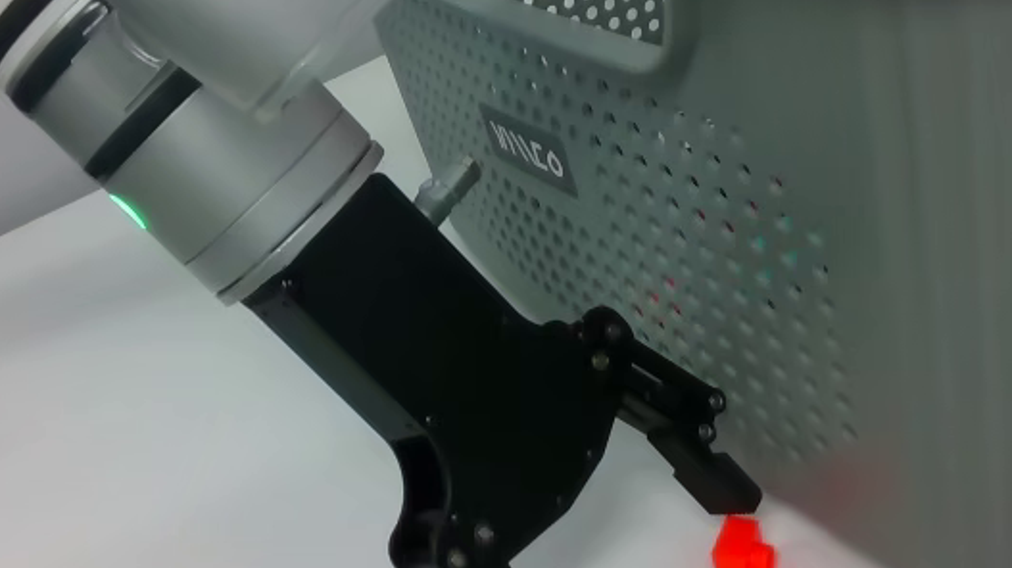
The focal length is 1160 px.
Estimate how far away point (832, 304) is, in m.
0.269
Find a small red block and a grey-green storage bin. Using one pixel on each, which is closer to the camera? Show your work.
Small red block: at (740, 553), depth ≈ 32.8 cm
Grey-green storage bin: at (626, 39), depth ≈ 28.4 cm
Depths: 28.4 < 32.8
Closer to the camera: grey-green storage bin
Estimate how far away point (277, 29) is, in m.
0.214
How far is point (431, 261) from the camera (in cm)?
25.9
